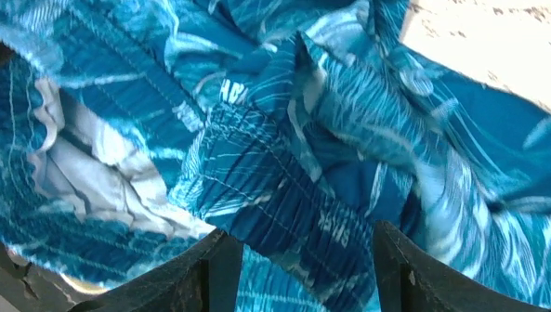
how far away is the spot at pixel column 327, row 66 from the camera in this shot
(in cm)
17.9 cm

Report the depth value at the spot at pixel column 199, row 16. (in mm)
206 mm

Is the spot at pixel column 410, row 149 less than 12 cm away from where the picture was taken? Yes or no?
No

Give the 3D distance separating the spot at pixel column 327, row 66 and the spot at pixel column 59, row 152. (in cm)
18.9 cm

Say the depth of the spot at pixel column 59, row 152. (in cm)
27.2 cm

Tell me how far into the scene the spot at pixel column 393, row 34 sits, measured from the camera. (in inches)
8.0 in

